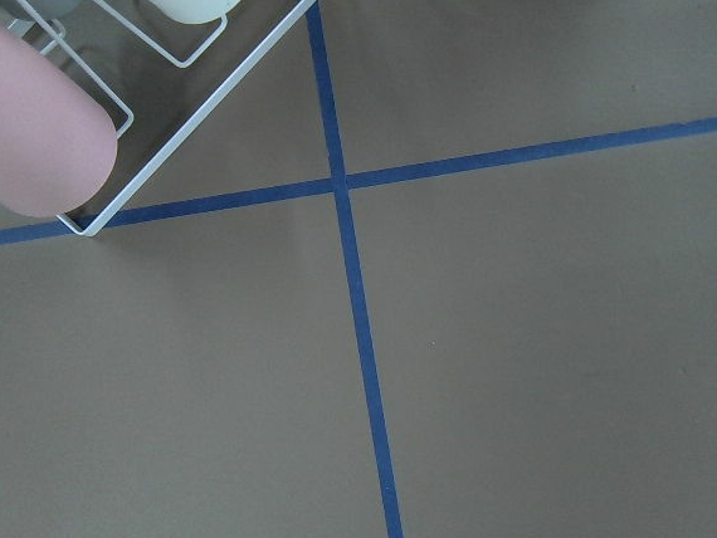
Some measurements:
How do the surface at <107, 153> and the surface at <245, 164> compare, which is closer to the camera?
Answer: surface at <107, 153>
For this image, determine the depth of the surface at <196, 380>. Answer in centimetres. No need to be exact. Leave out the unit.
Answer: 39
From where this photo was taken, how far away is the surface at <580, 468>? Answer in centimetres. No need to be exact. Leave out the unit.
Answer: 39
